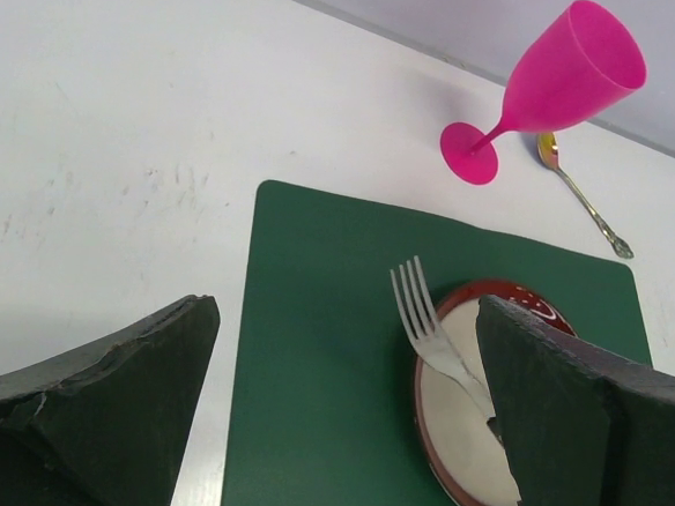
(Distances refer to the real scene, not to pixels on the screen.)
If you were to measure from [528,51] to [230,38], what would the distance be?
0.258 m

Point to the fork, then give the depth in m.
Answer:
[432,336], 0.254 m

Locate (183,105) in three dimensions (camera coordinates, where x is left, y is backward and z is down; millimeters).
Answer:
(124, -364, -119)

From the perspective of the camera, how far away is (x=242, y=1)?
1.393 ft

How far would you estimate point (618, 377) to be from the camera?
0.079 metres

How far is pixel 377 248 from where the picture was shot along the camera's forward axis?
0.391 metres

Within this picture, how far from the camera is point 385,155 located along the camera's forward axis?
433mm

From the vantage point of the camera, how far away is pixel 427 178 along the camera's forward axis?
44.4 cm

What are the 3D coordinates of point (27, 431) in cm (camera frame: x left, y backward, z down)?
(4.4, -6.4, 2.5)

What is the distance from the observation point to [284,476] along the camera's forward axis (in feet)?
0.986

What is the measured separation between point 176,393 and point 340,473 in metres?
0.234

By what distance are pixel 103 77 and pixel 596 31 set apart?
15.46 inches

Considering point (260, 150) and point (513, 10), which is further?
point (513, 10)

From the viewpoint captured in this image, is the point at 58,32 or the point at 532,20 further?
the point at 532,20

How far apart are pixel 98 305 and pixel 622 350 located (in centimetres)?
49.5

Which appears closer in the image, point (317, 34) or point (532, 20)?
point (317, 34)

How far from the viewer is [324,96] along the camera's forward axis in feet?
1.399

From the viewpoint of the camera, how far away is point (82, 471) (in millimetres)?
77
